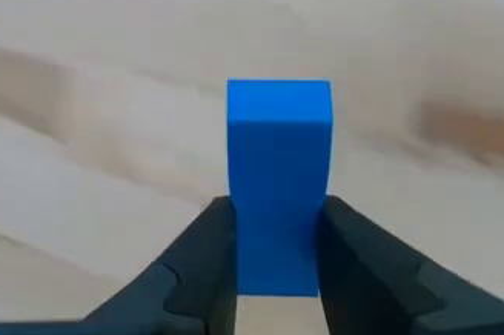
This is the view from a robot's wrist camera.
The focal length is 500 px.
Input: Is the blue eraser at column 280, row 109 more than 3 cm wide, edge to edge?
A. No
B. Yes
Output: A
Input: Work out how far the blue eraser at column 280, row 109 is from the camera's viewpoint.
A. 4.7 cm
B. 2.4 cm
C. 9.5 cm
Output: C
